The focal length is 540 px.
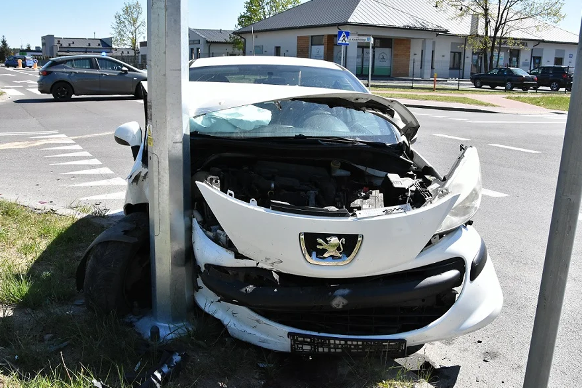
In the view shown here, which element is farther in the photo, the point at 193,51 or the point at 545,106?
the point at 193,51

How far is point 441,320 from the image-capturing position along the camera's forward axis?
285 cm

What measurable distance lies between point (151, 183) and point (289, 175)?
0.93 metres

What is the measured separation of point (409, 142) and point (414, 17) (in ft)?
154

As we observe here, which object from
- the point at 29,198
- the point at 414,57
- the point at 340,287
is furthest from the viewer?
the point at 414,57

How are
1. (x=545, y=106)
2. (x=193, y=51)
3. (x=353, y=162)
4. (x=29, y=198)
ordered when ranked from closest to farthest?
(x=353, y=162), (x=29, y=198), (x=545, y=106), (x=193, y=51)

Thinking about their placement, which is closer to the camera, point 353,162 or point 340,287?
point 340,287

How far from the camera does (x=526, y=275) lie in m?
4.52

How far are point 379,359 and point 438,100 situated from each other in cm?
2207

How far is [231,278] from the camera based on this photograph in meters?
2.89

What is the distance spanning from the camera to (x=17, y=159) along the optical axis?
8960 millimetres

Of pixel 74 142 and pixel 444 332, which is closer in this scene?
pixel 444 332

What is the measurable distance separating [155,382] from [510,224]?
4500 mm

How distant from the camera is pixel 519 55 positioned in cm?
5499

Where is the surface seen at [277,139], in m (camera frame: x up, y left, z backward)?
(0.37, 0.10, -3.73)

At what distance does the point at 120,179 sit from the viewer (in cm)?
777

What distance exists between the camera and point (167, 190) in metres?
3.09

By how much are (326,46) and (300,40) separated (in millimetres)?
3643

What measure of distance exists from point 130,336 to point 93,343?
7.7 inches

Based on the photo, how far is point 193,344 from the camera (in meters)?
3.12

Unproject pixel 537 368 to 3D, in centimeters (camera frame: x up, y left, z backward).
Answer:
(-71, -100, -220)

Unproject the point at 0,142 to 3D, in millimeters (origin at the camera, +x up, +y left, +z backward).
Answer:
(1021, 5699, -10722)

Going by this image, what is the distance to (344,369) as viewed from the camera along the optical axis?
120 inches
